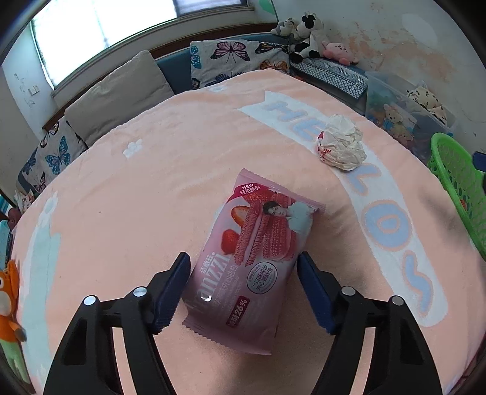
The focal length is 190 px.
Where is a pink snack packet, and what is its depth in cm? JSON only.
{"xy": [235, 288], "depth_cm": 10.0}
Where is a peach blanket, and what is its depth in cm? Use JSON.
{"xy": [139, 199], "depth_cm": 19.2}
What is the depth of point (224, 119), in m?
0.252
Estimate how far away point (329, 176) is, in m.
0.171
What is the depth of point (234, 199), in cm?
13.6
